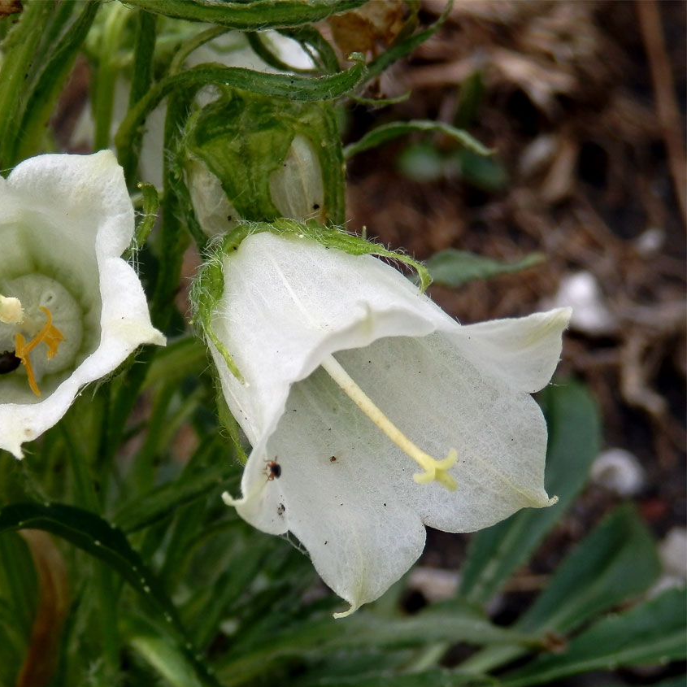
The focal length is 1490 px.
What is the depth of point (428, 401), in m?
0.165
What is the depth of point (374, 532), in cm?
15.8
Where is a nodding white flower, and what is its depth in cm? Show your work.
Location: (370, 403)
Opposite edges: (215, 259), (498, 520)
Apparent size = sqrt((498 - 215)^2 + (520 - 259)^2) = 385 px
Physical size: about 4.1 cm
Depth = focal length * physical size / apparent size = 1490 * 4.1 / 385 = 15.9 cm
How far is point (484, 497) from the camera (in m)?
0.162
